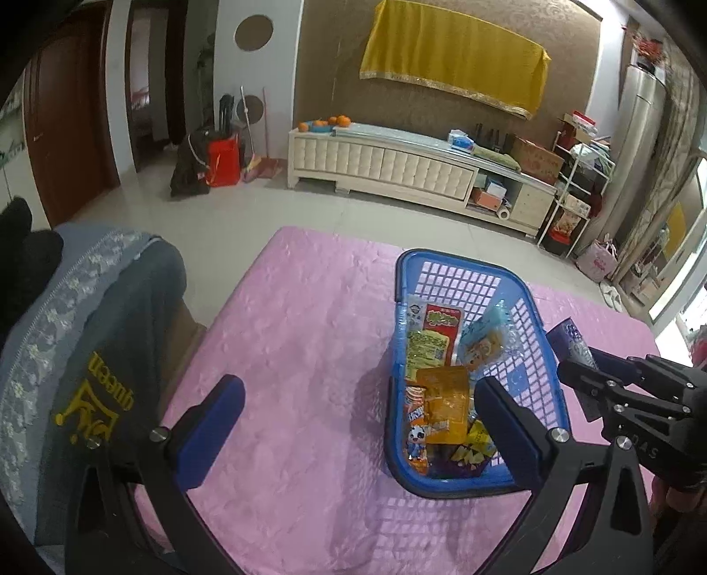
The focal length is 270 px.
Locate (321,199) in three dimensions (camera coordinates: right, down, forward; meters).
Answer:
(-0.209, -0.546, 1.452)

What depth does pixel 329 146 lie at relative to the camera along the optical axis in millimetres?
1313

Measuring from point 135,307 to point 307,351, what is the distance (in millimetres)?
358

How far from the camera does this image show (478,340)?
0.990 ft

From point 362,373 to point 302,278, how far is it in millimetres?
180

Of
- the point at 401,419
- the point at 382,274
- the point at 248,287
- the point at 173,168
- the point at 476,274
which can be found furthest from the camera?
the point at 173,168

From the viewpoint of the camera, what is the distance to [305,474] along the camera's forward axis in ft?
0.748

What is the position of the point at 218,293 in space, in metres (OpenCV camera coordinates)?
(-0.523, -0.012, 0.924)

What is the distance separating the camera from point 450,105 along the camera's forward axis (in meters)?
1.299

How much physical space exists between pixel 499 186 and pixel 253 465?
1.657 metres

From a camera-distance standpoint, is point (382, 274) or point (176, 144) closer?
point (382, 274)

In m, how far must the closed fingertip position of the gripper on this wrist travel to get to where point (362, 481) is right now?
0.183

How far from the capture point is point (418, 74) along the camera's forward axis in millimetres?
1146

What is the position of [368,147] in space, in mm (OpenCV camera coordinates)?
(54, -794, 1291)

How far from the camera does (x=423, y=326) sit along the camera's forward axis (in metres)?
0.311

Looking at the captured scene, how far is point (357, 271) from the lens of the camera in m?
0.445

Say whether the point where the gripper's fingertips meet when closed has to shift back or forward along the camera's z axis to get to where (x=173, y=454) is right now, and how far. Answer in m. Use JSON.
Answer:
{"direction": "back", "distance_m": 0.076}

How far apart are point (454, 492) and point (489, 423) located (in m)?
0.091

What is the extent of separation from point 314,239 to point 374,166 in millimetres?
1083

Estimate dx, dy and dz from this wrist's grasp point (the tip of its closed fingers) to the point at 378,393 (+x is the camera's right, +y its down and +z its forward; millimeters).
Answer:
(24, 79, 173)

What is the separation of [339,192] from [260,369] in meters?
1.408

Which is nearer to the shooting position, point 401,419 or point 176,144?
point 401,419

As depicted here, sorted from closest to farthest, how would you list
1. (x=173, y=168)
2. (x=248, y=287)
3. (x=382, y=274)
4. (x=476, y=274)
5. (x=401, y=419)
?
(x=401, y=419) → (x=476, y=274) → (x=248, y=287) → (x=382, y=274) → (x=173, y=168)

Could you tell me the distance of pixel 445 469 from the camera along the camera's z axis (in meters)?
0.226

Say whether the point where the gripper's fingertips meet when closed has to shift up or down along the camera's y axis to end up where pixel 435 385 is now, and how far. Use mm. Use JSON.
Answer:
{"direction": "down", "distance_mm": 60}

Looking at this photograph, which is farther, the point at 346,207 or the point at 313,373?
the point at 346,207

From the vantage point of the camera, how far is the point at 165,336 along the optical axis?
48.2 cm
